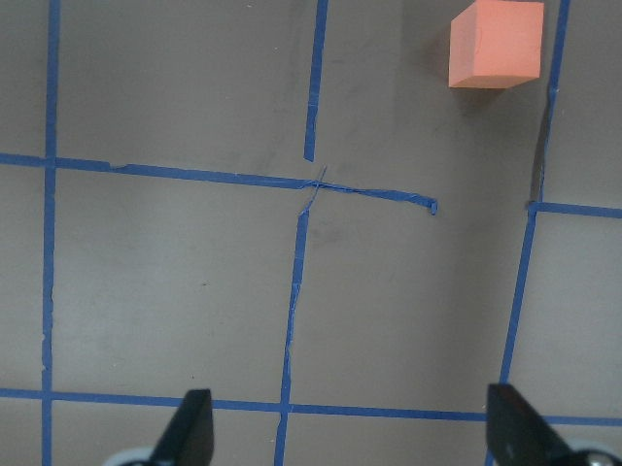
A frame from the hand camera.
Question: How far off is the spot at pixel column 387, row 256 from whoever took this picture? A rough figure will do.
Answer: about 47 cm

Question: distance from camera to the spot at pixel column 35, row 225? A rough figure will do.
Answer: about 44 cm

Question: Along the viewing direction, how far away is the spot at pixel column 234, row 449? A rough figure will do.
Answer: about 49 cm

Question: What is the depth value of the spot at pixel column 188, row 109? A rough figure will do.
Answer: about 43 cm

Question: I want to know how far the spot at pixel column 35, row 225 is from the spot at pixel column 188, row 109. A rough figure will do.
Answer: about 19 cm

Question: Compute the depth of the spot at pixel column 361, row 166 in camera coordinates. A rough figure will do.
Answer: about 45 cm

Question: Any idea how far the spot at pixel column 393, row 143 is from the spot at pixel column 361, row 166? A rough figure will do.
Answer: about 4 cm

